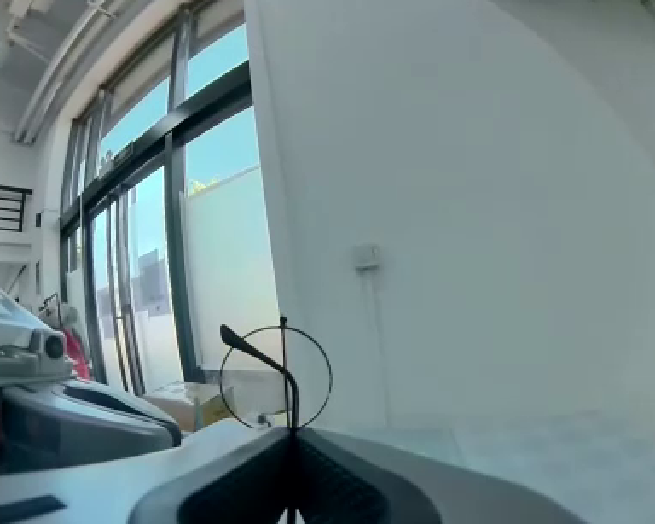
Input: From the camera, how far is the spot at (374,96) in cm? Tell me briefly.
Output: Estimated at 91.6 cm.
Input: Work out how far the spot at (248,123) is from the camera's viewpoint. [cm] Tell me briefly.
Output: Maybe 152.6 cm.
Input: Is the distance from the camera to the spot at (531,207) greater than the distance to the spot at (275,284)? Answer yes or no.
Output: no
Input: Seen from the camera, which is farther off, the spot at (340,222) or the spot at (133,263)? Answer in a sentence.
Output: The spot at (133,263) lies farther out.
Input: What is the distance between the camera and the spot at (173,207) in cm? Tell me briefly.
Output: Looks like 159.9 cm.
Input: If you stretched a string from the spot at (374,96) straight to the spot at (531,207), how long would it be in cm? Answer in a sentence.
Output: I'd say 66.2 cm.
